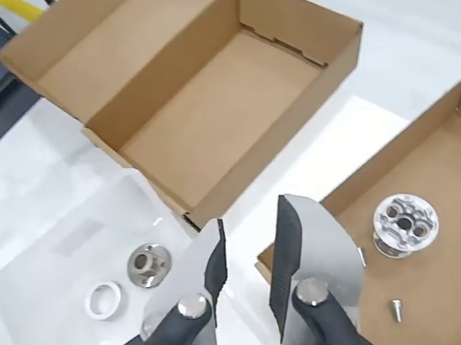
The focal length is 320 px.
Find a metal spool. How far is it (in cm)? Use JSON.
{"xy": [406, 225], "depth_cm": 30.9}
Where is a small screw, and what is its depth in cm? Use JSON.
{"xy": [397, 308], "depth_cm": 32.0}
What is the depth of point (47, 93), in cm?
48.2
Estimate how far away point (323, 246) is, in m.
0.097
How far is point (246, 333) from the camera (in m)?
0.351
